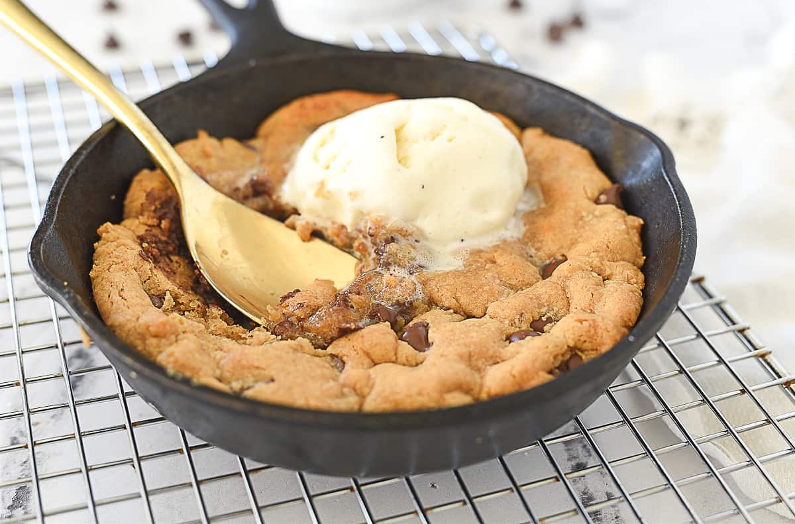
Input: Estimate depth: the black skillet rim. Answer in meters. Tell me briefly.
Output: 0.247 meters, roughly.
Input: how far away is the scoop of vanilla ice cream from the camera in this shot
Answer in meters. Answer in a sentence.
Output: The scoop of vanilla ice cream sits about 0.321 meters away.
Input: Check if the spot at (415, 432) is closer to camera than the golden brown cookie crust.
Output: yes
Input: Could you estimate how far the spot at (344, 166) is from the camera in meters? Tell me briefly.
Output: 0.326 meters or so.
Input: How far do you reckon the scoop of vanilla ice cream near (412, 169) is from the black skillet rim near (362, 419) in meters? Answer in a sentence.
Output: I get 0.095 meters.
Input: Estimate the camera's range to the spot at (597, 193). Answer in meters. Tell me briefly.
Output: Approximately 0.337 meters.
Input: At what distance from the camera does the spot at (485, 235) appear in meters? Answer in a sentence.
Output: I'd say 0.326 meters.
